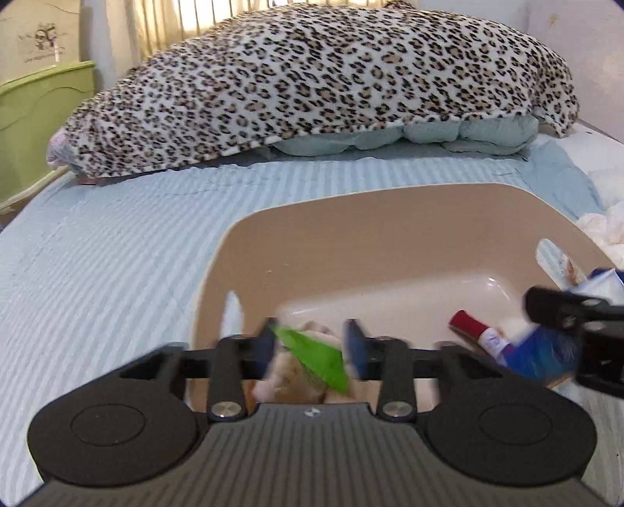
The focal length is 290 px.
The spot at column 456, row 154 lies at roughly 60cm from the camera.
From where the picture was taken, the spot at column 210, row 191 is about 53cm away.
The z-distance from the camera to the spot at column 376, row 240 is 27cm.
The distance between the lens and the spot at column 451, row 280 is 29cm.
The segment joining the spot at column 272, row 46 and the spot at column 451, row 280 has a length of 55cm.
